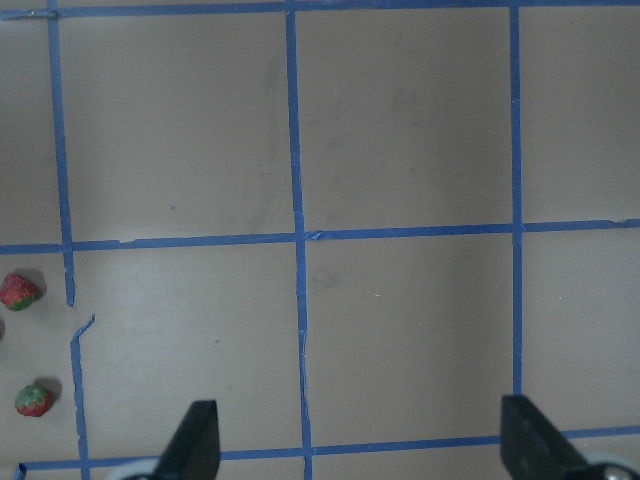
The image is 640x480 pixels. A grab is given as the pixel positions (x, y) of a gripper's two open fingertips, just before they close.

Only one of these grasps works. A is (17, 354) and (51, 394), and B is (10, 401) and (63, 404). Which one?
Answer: B

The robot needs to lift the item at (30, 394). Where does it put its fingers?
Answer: [[20, 378], [53, 418]]

